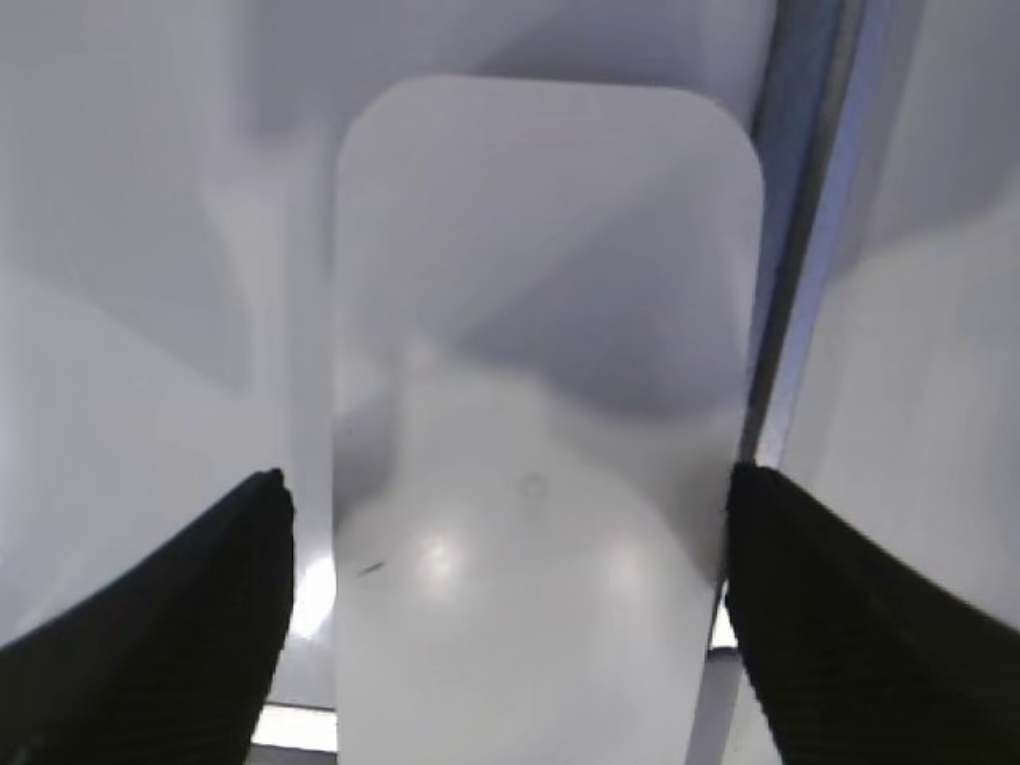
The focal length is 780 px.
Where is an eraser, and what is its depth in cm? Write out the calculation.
Pixel: (542, 319)
Endpoints: (333, 419), (740, 424)
Size in the image = √((740 - 333)² + (424 - 419)²) = 407 px
Real size ≈ 6.2 cm
Depth = focal length × real size / size in the image = 780 × 6.2 / 407 = 11.9 cm
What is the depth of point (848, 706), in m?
0.08
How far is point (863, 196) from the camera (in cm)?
15.0
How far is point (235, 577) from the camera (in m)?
0.10
